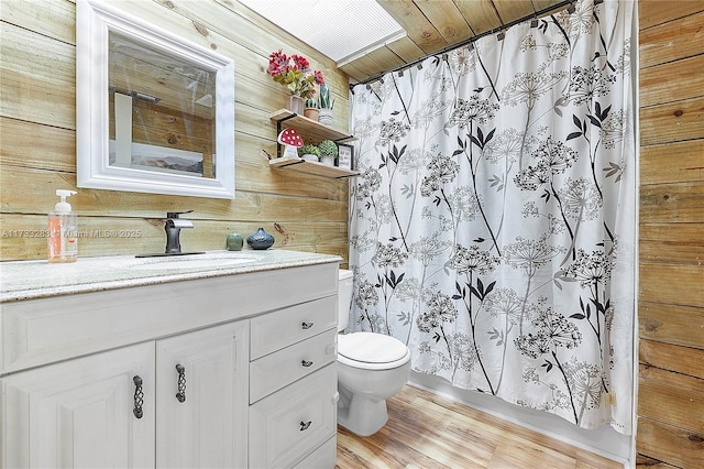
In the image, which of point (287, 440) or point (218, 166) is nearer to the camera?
point (287, 440)

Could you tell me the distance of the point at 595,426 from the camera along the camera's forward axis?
1377 millimetres

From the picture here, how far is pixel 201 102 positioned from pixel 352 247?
1.30 metres

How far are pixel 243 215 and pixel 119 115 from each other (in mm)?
643

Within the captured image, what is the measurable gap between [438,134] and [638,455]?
1.68m

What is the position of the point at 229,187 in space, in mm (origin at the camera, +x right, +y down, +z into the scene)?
(-600, -229, 1469)

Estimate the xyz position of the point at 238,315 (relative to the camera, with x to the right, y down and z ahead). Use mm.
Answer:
(-364, 259, 960)

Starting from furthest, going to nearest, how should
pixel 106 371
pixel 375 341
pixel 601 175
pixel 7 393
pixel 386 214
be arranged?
1. pixel 386 214
2. pixel 375 341
3. pixel 601 175
4. pixel 106 371
5. pixel 7 393

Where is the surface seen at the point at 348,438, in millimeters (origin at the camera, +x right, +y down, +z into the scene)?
(-20, 1055, 1552)

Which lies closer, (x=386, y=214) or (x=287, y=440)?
(x=287, y=440)

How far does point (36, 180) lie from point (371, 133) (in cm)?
171

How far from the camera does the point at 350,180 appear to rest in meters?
2.22

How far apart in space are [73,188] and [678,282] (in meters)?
2.15

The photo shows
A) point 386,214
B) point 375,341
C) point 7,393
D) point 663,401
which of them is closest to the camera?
point 7,393

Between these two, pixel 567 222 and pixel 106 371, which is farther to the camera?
pixel 567 222

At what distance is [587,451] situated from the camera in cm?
146

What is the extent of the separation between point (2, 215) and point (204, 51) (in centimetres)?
98

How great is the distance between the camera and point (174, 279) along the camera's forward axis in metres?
0.80

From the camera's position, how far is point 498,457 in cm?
142

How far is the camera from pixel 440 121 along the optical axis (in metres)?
1.81

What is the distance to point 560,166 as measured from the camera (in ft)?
4.77

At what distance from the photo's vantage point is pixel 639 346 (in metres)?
1.12

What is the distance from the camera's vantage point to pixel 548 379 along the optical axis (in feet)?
4.92
